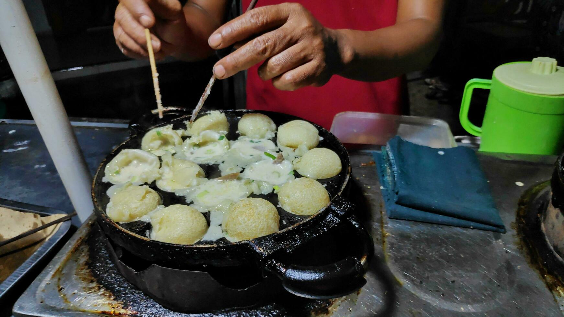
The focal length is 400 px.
distance camera to the black cast iron pan at (250, 248) (millimeters):
350
width across the pan handle at (328, 273) (millimeters):
79
nearest pick (the wooden skewer at (154, 72), the pan handle at (328, 273)):
pan handle
